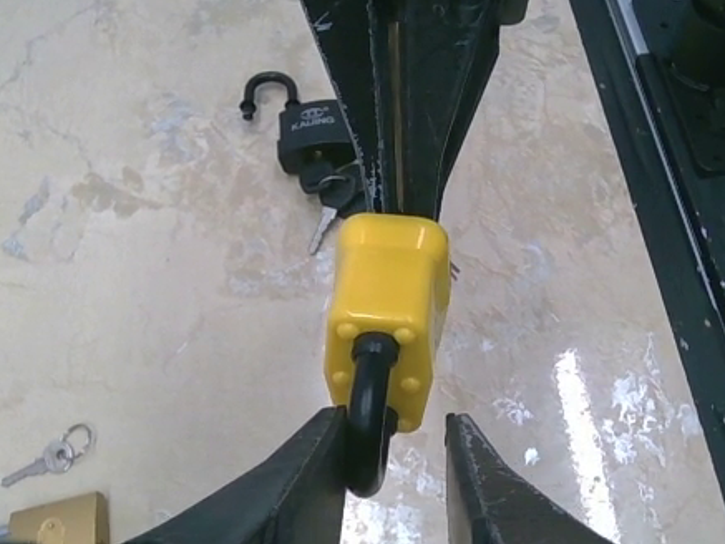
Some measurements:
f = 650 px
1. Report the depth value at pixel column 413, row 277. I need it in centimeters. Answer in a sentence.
The camera sees pixel column 413, row 277 at a depth of 15.1 cm.
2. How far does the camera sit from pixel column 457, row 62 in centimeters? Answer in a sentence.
The z-distance from the camera to pixel column 457, row 62 is 15.1 cm.
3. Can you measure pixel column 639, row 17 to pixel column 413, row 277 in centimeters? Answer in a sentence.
The Euclidean distance from pixel column 639, row 17 to pixel column 413, row 277 measures 49.7 cm.
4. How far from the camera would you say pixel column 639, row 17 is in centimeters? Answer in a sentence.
In this image, the depth of pixel column 639, row 17 is roughly 53.9 cm.
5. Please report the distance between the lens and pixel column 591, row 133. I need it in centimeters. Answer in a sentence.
In this image, the depth of pixel column 591, row 133 is roughly 49.3 cm.
